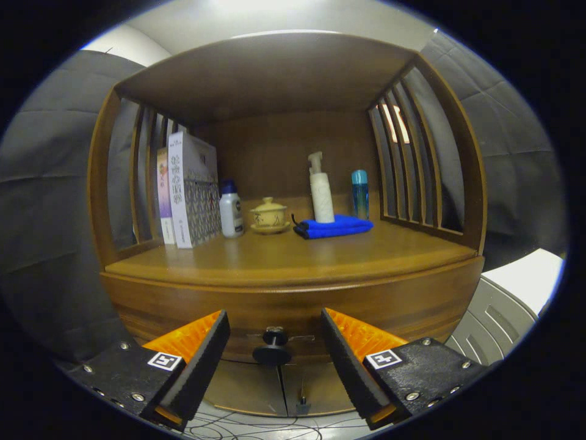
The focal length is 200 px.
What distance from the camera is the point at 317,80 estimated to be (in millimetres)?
324

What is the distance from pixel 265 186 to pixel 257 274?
35.9 centimetres

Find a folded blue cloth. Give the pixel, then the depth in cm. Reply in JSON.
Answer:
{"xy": [334, 227], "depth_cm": 36.1}

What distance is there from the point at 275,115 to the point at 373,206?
0.395 metres

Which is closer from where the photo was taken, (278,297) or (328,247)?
(278,297)

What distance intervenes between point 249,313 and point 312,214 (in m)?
0.375

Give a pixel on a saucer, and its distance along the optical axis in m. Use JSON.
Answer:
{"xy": [271, 231], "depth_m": 0.407}

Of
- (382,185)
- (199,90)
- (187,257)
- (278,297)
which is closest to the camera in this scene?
(278,297)

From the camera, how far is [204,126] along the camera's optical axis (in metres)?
0.493

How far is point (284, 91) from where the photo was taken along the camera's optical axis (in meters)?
0.369

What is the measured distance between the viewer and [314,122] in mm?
494

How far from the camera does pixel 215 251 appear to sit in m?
0.297

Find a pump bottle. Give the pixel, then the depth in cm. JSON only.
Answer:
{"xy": [321, 189], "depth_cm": 43.4}

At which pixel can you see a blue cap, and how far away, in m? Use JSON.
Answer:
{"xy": [228, 187], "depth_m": 0.389}

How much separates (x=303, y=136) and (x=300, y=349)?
0.533 meters

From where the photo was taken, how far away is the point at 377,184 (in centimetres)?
51.4

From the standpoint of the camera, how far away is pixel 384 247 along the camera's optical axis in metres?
0.261

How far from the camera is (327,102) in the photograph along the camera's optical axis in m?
0.435

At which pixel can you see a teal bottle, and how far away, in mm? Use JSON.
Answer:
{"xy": [359, 192], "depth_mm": 423}

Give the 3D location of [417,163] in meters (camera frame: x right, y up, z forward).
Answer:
(0.233, 0.121, 0.304)

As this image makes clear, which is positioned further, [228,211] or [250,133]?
[250,133]

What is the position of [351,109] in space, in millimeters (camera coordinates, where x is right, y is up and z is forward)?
(176, 360, 468)
